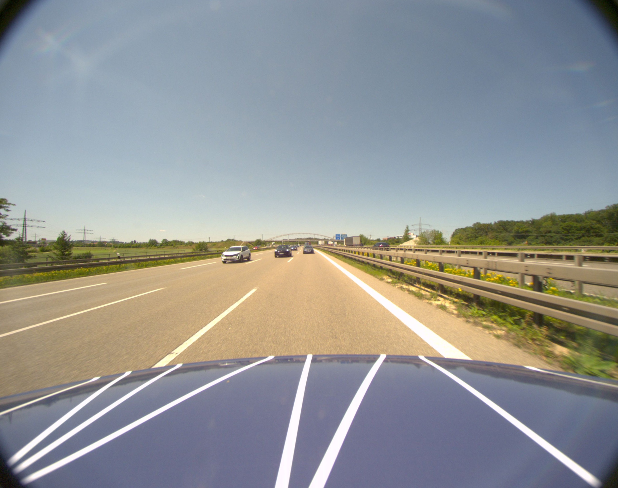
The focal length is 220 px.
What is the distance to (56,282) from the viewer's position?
11574mm

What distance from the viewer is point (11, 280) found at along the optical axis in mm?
10439

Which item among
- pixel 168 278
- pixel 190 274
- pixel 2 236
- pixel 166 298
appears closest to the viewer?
pixel 166 298

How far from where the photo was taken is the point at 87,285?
10499 millimetres

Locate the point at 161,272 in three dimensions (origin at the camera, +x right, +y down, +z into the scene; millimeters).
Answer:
(-10529, 1837, 15364)

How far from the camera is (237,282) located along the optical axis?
9.95 meters

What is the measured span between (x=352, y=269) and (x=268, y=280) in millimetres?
5553

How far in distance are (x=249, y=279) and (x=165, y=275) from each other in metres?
6.72

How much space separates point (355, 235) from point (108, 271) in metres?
64.1

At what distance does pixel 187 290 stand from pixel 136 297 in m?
1.57

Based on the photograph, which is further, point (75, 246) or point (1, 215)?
point (75, 246)

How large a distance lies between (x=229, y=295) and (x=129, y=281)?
8013 millimetres

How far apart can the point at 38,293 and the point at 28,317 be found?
5208 millimetres

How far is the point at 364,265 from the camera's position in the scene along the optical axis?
603 inches

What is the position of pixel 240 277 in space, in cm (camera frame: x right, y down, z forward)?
(-365, 165, 1131)

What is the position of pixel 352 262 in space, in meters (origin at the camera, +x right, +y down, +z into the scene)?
(3.44, 1.29, 17.72)

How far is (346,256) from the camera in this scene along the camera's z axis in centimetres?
2052

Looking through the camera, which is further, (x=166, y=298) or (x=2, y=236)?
(x=2, y=236)

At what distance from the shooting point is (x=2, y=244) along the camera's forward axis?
858 inches

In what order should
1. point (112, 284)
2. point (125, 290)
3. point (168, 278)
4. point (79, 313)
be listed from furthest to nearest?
1. point (168, 278)
2. point (112, 284)
3. point (125, 290)
4. point (79, 313)

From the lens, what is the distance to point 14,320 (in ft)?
17.9

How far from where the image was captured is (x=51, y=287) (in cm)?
1026

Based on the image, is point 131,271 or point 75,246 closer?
point 131,271
